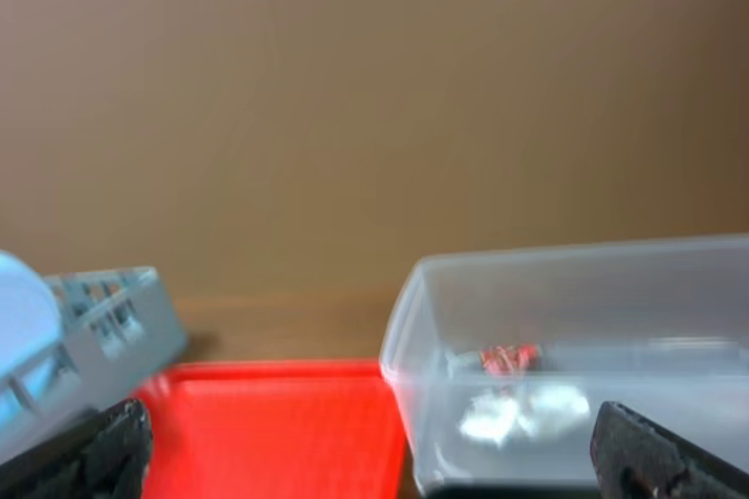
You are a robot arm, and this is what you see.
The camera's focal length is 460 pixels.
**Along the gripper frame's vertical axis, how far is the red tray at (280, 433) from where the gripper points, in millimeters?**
down: 234 mm

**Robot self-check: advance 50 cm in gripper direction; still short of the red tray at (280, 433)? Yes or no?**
no

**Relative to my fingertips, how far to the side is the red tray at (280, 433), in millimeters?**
left: 80 mm

